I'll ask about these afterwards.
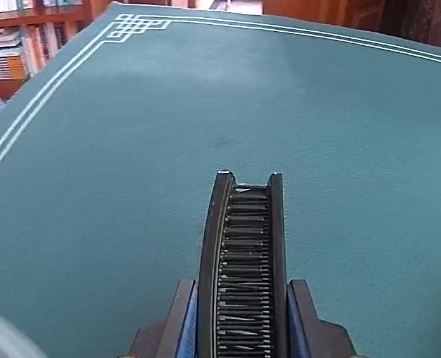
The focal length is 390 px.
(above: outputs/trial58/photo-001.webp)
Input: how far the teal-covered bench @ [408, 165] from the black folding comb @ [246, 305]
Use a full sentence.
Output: As the crow flies, the teal-covered bench @ [408, 165] to the black folding comb @ [246, 305] is 0.210 m.
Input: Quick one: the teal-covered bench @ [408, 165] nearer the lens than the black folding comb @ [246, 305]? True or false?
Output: false
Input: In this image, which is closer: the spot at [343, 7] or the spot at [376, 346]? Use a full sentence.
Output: Checking the spot at [343, 7] against the spot at [376, 346], the one with less depth is the spot at [376, 346].
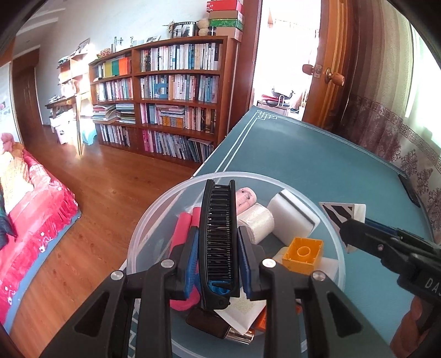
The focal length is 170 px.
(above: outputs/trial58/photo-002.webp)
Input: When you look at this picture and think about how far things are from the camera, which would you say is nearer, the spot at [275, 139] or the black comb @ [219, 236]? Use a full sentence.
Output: Depth-wise, of the spot at [275, 139] and the black comb @ [219, 236], the nearer is the black comb @ [219, 236].
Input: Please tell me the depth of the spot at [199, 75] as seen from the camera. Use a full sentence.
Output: The photo places the spot at [199, 75] at a depth of 1.013 m.
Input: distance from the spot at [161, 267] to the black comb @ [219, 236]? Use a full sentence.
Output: The actual distance between the spot at [161, 267] and the black comb @ [219, 236] is close to 0.047 m.
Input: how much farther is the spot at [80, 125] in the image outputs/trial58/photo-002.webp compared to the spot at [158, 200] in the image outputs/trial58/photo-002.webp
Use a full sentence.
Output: Compared with the spot at [158, 200] in the image outputs/trial58/photo-002.webp, the spot at [80, 125] in the image outputs/trial58/photo-002.webp is farther from the lens by 1.258 m.
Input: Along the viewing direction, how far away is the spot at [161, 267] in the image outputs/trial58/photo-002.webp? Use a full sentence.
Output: Seen from the camera, the spot at [161, 267] in the image outputs/trial58/photo-002.webp lies at a depth of 0.075 m.
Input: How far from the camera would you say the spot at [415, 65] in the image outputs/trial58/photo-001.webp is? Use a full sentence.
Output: The depth at the spot at [415, 65] in the image outputs/trial58/photo-001.webp is 0.394 m.
